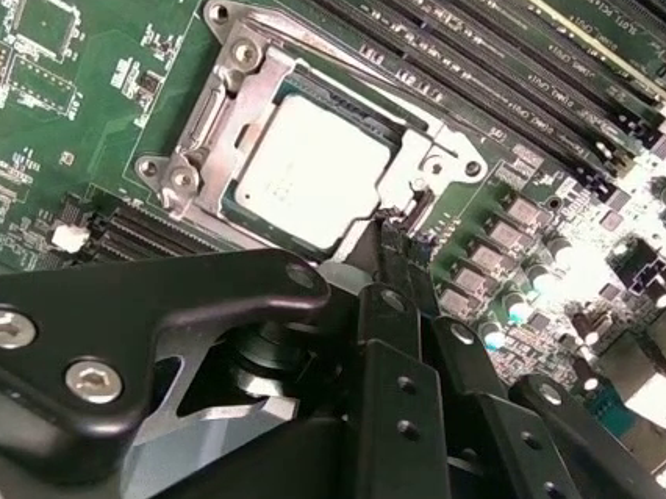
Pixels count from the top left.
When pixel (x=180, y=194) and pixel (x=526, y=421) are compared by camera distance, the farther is pixel (x=180, y=194).
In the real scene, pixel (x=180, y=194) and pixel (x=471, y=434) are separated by 5.7 inches, point to point.
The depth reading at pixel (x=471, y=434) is 3.9 inches.
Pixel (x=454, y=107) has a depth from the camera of 7.9 inches.
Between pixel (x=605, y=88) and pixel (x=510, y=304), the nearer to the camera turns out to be pixel (x=605, y=88).
